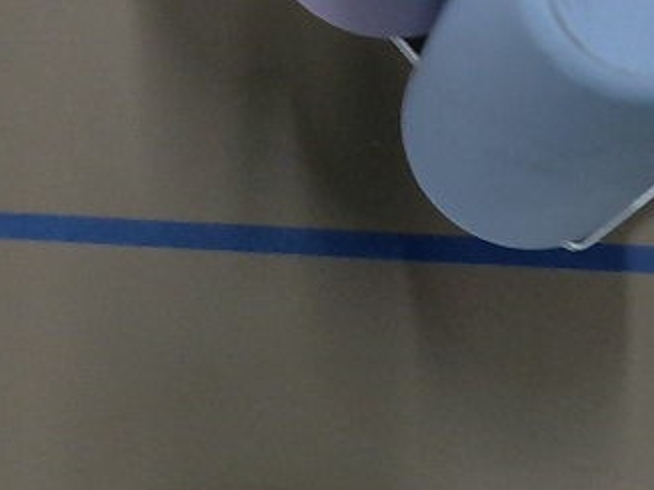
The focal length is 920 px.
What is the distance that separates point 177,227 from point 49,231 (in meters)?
0.048

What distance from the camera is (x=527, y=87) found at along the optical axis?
198mm

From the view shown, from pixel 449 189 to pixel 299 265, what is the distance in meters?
0.110

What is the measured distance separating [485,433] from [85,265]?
0.163 m

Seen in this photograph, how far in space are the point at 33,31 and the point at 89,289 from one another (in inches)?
3.95

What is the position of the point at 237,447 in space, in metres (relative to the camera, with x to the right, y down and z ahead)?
(-0.033, 0.076, 0.350)

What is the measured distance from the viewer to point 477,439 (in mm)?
339

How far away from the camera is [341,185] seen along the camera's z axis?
348 mm

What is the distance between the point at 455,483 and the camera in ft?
1.112

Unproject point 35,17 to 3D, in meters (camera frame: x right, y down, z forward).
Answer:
(-0.110, -0.086, 0.366)

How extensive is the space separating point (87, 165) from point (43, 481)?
0.120m

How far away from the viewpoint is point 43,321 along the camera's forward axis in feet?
1.184

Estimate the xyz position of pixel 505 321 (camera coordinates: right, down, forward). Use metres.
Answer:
(0.066, 0.028, 0.339)

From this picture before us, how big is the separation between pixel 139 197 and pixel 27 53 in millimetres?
70

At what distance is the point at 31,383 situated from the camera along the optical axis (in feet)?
1.183

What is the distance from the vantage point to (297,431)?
34.7 centimetres

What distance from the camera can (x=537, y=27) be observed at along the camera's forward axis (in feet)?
0.620

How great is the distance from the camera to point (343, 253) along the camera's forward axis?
0.347 m
